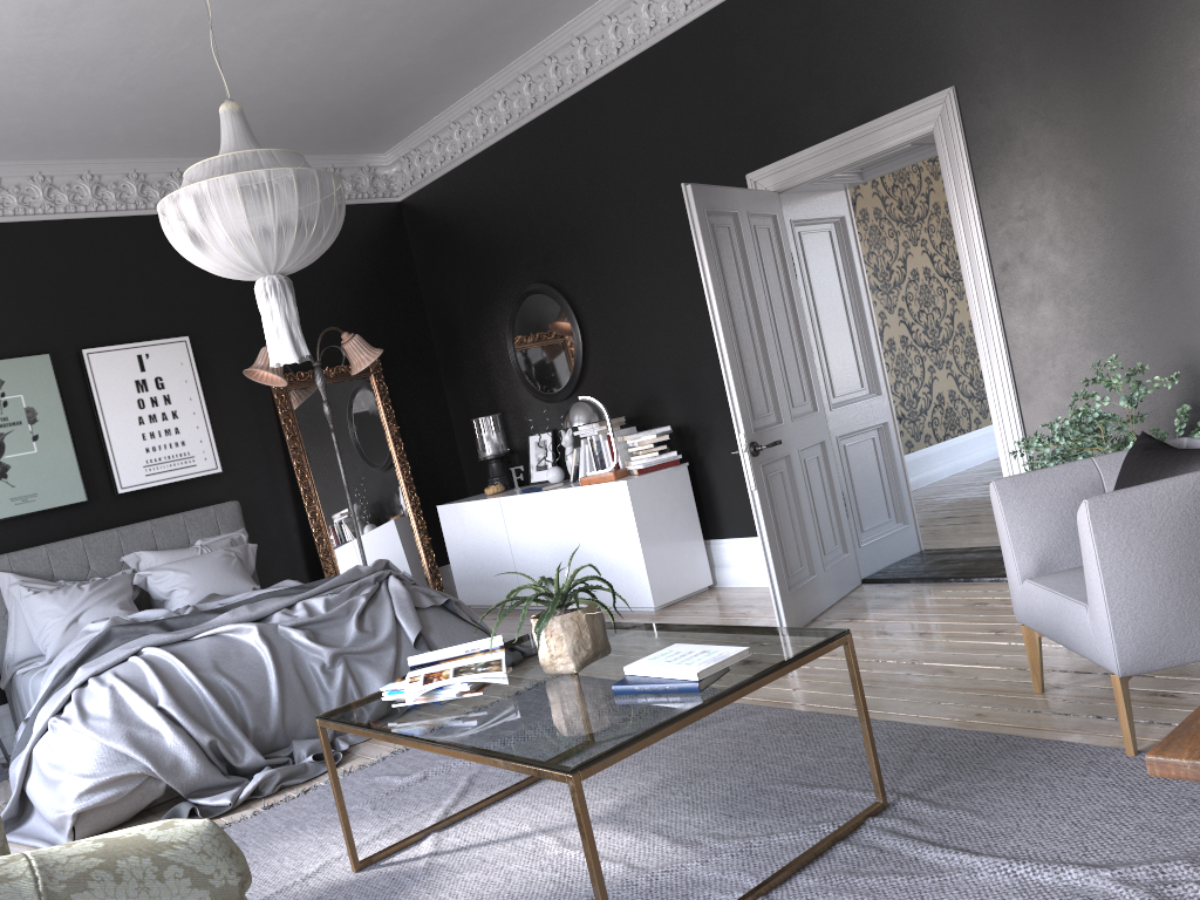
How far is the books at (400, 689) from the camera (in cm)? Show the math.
Opposite edges: (381, 692), (470, 683)
True size ≈ 29.3 cm
Apparent size = sqrt((470 - 381)^2 + (692 - 683)^2) = 89 px
Focal length ≈ 1040 px
Depth = focal length * true size / apparent size = 1040 * 29.3 / 89 = 342.4 cm
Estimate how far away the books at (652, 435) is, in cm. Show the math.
Opposite edges: (626, 437), (672, 431)
True size ≈ 31.0 cm
Apparent size = sqrt((672 - 626)^2 + (437 - 431)^2) = 46 px
Depth = focal length * true size / apparent size = 1040 * 31.0 / 46 = 700.9 cm
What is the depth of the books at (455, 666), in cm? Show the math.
Opposite edges: (404, 681), (505, 658)
True size ≈ 33.4 cm
Apparent size = sqrt((505 - 404)^2 + (681 - 658)^2) = 104 px
Depth = focal length * true size / apparent size = 1040 * 33.4 / 104 = 334.0 cm
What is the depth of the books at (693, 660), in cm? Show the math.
Opposite edges: (624, 673), (749, 648)
True size ≈ 36.6 cm
Apparent size = sqrt((749 - 624)^2 + (673 - 648)^2) = 127 px
Depth = focal length * true size / apparent size = 1040 * 36.6 / 127 = 299.7 cm
